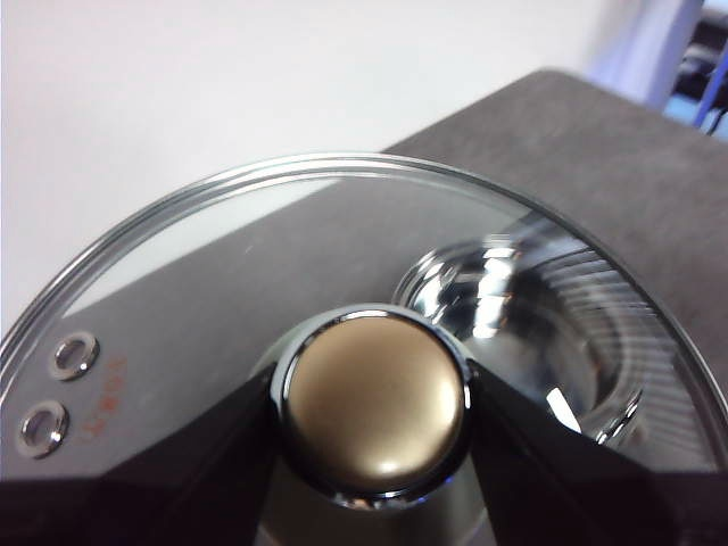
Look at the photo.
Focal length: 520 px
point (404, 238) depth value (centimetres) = 65.6
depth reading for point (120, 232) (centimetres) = 21.7
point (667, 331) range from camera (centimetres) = 20.4
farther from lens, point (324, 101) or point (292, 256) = point (324, 101)
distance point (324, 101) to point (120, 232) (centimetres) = 60.5
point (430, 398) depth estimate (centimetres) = 11.0
